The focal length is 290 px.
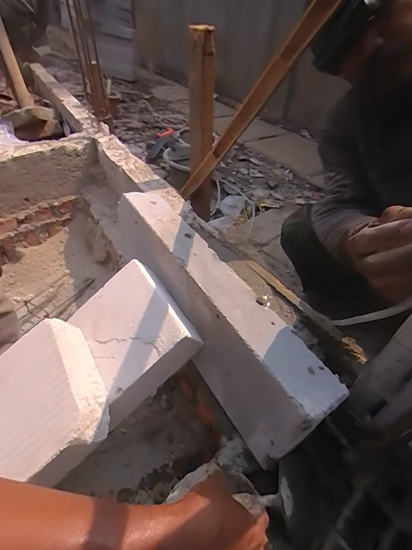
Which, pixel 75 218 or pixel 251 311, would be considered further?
pixel 75 218

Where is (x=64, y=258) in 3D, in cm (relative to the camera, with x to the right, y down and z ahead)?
(-48.7, -5.6, 99.7)

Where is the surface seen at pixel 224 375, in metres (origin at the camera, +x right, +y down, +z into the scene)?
(0.030, 0.163, 0.474)

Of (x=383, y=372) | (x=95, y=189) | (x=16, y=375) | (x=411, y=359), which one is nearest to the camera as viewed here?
(x=411, y=359)

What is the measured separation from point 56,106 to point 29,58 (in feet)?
1.947

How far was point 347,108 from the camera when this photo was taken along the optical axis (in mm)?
578

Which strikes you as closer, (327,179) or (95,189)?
(327,179)

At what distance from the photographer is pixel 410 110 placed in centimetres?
46.7

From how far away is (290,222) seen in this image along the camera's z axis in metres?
0.708

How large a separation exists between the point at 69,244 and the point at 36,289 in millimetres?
184

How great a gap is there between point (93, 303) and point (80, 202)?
1.927 ft

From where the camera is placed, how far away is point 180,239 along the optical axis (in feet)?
1.778

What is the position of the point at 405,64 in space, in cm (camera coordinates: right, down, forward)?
(36.2, -38.2, 52.6)

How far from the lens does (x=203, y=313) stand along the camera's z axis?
469 millimetres

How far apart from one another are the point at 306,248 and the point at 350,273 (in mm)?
130

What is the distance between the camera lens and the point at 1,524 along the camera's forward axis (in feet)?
0.665

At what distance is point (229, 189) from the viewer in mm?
1529

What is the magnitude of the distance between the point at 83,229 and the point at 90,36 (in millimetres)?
1750

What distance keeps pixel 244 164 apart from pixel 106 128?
960mm

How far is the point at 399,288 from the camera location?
301 millimetres

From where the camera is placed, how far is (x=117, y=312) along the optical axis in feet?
1.695

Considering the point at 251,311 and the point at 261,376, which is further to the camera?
the point at 251,311

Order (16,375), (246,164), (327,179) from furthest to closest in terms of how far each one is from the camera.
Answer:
(246,164), (327,179), (16,375)
